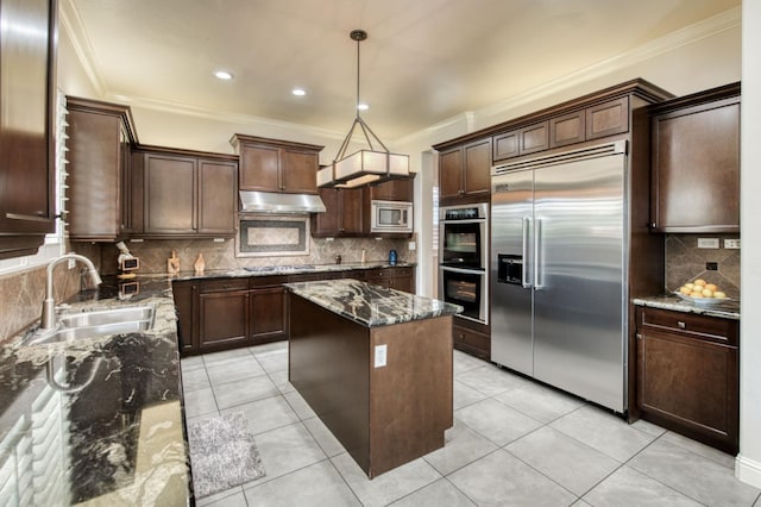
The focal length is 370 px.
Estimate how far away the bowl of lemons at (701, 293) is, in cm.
261.6
